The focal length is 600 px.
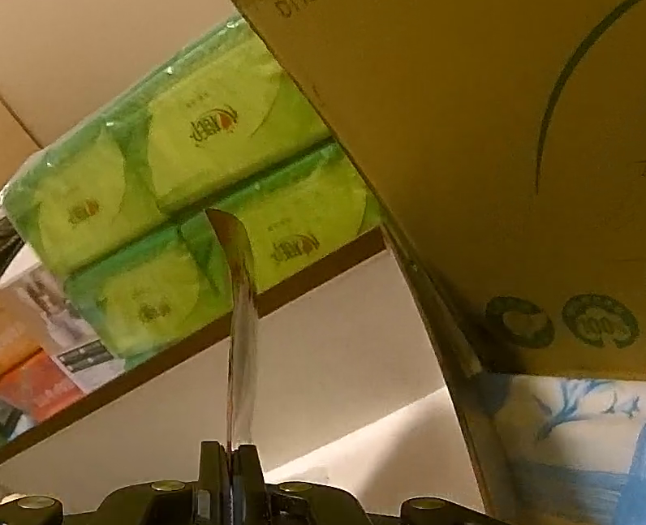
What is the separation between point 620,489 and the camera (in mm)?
240

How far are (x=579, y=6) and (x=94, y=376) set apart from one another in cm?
52.9

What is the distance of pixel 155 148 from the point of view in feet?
1.16

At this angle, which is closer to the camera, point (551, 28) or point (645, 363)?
point (551, 28)

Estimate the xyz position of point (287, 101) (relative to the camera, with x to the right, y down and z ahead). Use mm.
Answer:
(-17, -85, 314)

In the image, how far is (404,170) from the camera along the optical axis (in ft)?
0.94

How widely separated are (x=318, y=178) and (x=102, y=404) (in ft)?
0.63

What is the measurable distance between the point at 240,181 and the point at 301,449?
174mm

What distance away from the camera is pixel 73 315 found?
509mm

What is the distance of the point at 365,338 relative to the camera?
344 millimetres

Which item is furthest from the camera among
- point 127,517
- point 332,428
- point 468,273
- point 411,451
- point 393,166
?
point 332,428

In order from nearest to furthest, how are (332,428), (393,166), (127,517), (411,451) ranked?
(127,517), (393,166), (411,451), (332,428)

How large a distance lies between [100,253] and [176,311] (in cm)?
7.0

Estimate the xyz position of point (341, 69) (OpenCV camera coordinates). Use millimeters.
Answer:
(10, -85, 259)

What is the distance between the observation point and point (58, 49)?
1329 millimetres

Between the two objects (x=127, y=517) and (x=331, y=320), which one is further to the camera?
(x=331, y=320)

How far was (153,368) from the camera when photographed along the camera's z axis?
0.35 m

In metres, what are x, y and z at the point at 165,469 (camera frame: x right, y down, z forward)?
(-0.104, 0.139, 0.382)

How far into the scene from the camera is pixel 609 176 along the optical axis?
217mm

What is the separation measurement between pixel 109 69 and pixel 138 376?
1132 mm

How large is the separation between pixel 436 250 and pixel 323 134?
8.4cm

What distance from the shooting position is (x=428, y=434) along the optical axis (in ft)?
1.12

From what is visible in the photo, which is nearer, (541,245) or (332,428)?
(541,245)
